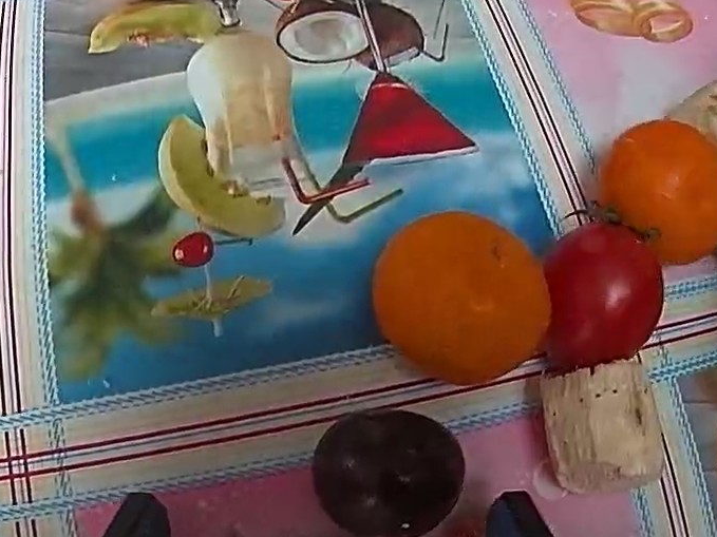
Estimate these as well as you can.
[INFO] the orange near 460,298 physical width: 3.5 cm.
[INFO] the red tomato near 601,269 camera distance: 12.4 cm.
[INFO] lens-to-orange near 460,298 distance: 11.7 cm.
